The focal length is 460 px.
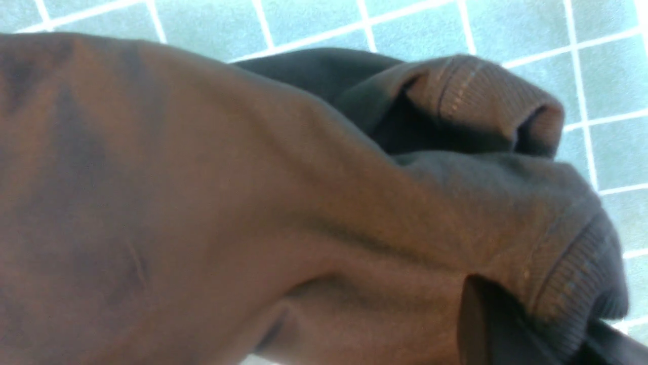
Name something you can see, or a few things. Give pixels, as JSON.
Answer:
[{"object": "shirt", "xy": [202, 203]}, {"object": "ribbed cuff", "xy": [572, 284]}]

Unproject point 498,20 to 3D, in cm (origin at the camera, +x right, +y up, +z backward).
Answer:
(7.9, 8.1, -21.9)

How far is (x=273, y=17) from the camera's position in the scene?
21.1 centimetres

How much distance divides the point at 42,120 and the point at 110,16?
0.192 feet

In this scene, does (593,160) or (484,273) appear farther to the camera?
(593,160)

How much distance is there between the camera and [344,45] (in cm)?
21.8

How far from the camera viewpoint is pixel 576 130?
0.764 ft

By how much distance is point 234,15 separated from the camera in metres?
0.209

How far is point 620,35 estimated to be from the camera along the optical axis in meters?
0.225

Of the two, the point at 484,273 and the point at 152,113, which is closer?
the point at 484,273

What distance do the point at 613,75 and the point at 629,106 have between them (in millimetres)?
19

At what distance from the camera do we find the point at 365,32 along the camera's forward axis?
218 mm

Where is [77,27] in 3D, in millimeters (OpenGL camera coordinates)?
(-113, 72, -204)

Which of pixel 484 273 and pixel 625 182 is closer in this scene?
pixel 484 273

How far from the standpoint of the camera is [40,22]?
202 millimetres

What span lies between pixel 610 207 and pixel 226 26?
0.698ft

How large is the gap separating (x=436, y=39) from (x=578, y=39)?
69 mm

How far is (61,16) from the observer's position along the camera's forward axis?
0.202 m
